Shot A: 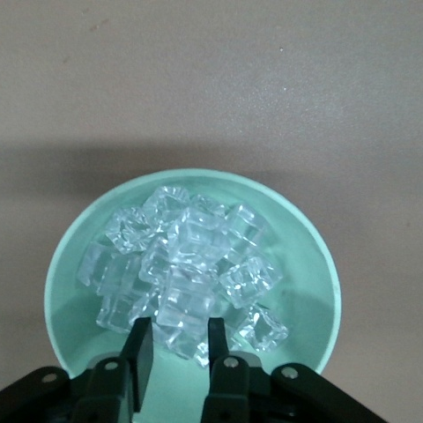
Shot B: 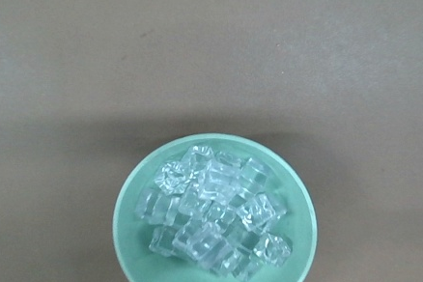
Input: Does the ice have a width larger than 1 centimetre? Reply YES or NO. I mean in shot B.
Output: YES
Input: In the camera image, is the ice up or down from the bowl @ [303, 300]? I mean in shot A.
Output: Up
